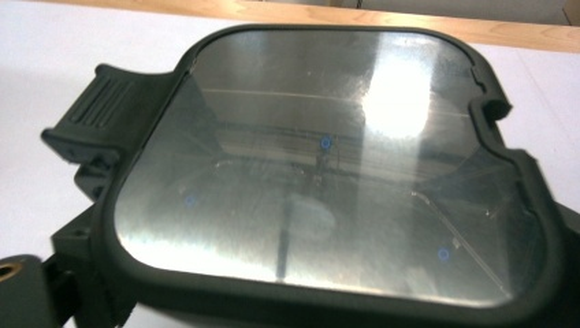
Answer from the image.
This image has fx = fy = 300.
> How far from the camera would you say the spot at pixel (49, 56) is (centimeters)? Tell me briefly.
The spot at pixel (49, 56) has a depth from the camera of 23.3 centimeters.
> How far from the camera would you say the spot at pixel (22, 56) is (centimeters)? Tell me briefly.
The spot at pixel (22, 56) has a depth from the camera of 23.5 centimeters.
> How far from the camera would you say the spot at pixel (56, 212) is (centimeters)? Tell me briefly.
The spot at pixel (56, 212) has a depth from the camera of 14.9 centimeters.
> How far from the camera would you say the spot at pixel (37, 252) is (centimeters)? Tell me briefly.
The spot at pixel (37, 252) has a depth from the camera of 13.5 centimeters.
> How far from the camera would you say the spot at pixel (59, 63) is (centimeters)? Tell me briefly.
The spot at pixel (59, 63) has a depth from the camera of 22.7 centimeters.
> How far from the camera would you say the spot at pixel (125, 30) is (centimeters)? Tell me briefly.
The spot at pixel (125, 30) has a depth from the camera of 25.2 centimeters.
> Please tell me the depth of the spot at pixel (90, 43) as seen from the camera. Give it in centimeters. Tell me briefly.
The spot at pixel (90, 43) is at a depth of 24.4 centimeters.
